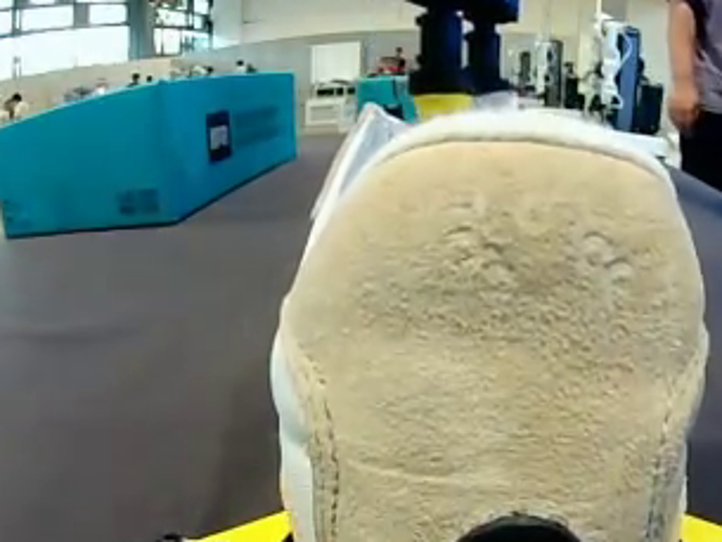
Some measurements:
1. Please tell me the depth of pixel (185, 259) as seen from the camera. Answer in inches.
14.9in.
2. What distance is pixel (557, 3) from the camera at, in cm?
502.8cm.
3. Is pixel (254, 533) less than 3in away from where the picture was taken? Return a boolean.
False
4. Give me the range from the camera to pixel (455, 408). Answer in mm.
66mm.
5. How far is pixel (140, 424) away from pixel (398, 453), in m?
0.165m.
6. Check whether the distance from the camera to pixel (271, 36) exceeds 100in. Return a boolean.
True
